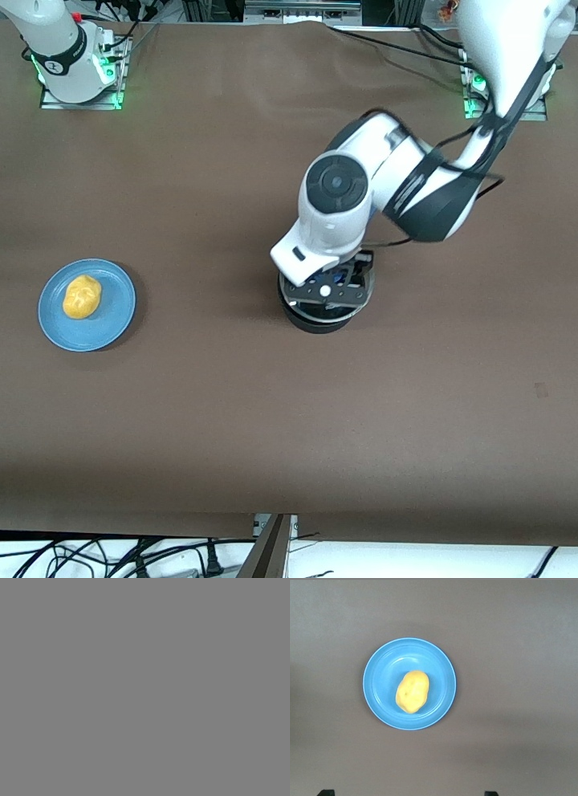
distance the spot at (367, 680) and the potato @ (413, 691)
10.7 cm.
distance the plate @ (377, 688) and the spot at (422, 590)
22.9 cm.
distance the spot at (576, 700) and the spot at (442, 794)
38.7 cm.
